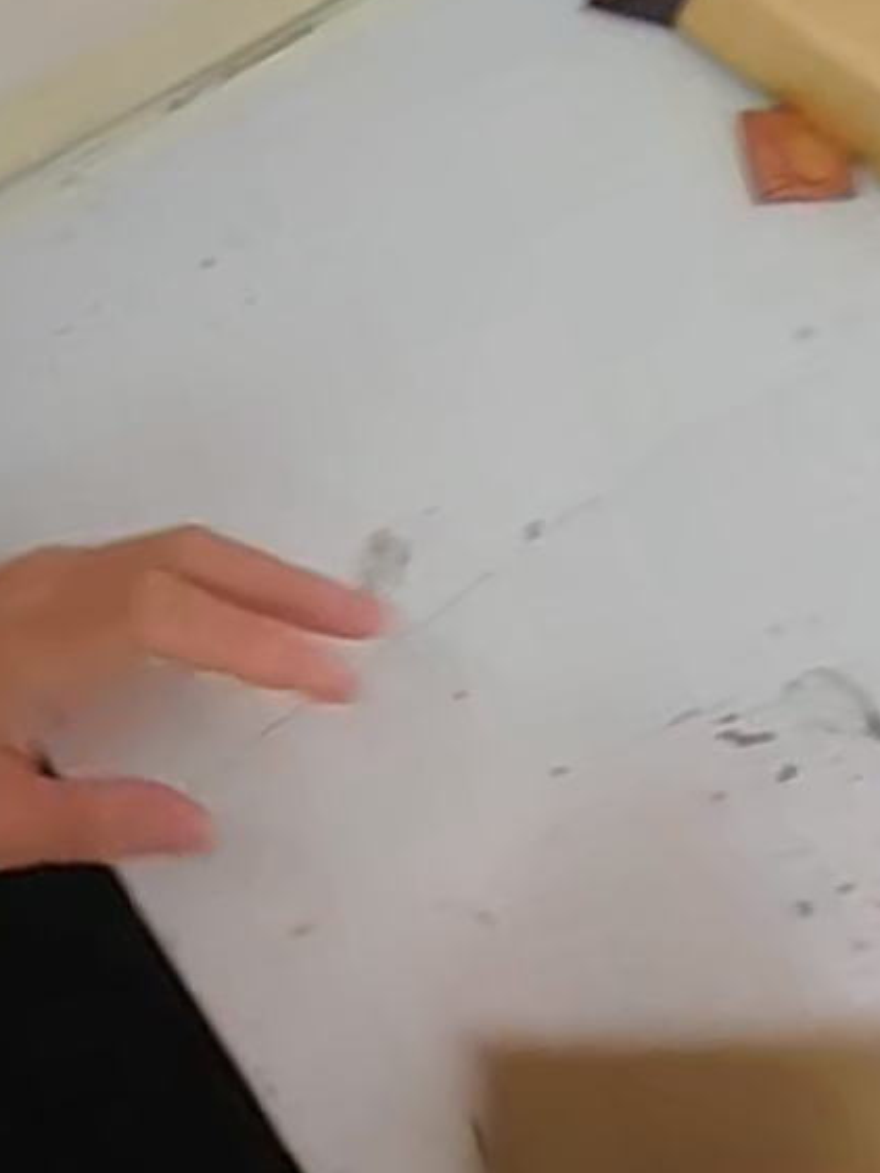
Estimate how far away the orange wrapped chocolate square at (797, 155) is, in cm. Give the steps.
Edge pixels: (739, 164), (855, 165)
Actual span ≈ 3.8 cm
Span in the image = √((855 − 739)² + (165 − 164)²) = 116 px
Focal length ≈ 1440 px
Distance from the camera = focal length × actual span / span in the image = 1440 × 3.8 / 116 = 47.2 cm
